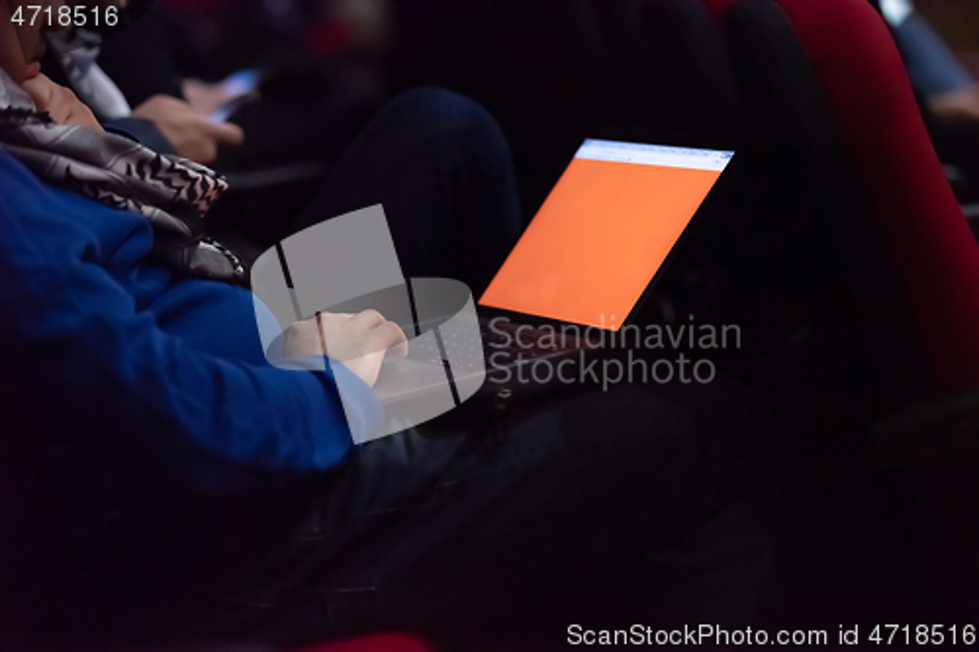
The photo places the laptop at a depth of 111 cm.
